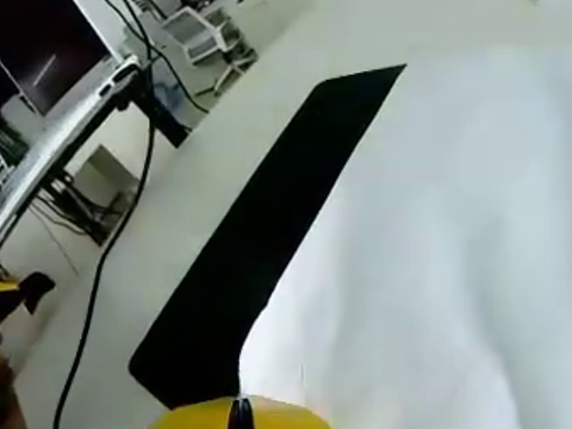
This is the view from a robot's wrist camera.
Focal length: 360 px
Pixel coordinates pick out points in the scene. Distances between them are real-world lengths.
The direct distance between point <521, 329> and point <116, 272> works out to 32.9 centimeters.
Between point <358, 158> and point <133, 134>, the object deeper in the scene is point <133, 134>.
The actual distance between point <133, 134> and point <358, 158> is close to 180.7 centimeters.
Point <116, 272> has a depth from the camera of 31.7 centimeters.
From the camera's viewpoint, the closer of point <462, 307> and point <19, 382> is point <462, 307>.
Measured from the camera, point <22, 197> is 27.1 centimeters away.
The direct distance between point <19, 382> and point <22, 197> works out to 20.9 centimeters.
